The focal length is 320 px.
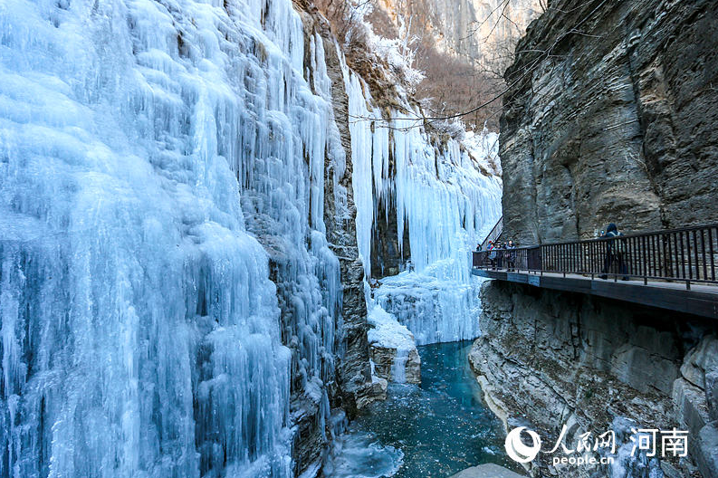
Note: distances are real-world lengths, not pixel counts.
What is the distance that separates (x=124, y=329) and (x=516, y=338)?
10.1m

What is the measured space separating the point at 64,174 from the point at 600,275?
7598 mm

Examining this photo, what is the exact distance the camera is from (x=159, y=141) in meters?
4.81

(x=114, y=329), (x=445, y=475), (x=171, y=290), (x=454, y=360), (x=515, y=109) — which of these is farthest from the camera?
(x=454, y=360)

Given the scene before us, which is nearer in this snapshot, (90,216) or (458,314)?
(90,216)

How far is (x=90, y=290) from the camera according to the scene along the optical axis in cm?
319

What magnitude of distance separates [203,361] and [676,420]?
617 cm

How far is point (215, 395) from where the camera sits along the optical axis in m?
4.24

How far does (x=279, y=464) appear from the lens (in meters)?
4.96

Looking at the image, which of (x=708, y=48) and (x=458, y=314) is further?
(x=458, y=314)

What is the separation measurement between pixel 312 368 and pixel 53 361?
4816 mm

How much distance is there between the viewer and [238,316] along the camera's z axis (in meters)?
4.84

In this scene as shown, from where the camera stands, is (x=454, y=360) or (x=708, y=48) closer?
(x=708, y=48)

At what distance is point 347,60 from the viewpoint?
15431 mm

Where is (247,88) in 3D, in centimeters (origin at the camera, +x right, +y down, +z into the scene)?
(-234, -318, 663)

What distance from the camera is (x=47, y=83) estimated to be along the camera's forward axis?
371cm

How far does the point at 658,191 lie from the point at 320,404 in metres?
7.70

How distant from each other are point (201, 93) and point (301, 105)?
327 cm

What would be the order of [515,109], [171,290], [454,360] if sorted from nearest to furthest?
[171,290], [515,109], [454,360]

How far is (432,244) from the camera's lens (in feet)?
63.7

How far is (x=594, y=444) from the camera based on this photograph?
5237mm

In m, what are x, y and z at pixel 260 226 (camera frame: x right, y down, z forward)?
(-1.98, -0.25, 6.32)

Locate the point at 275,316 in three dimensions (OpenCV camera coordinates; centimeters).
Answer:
(-147, 137, 557)
